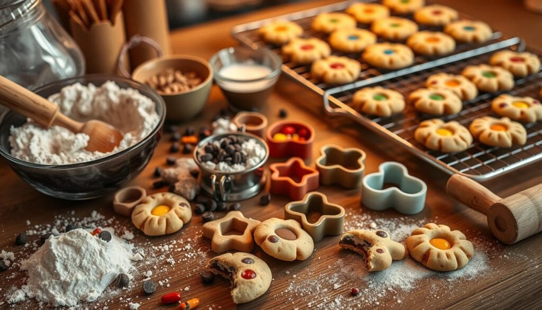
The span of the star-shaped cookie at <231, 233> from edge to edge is 5.0 centimeters.
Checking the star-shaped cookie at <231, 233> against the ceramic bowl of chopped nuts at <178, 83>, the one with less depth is the star-shaped cookie.
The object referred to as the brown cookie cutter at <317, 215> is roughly 5.9 centimeters long.
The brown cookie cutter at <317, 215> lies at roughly 87.8 centimeters from the camera.
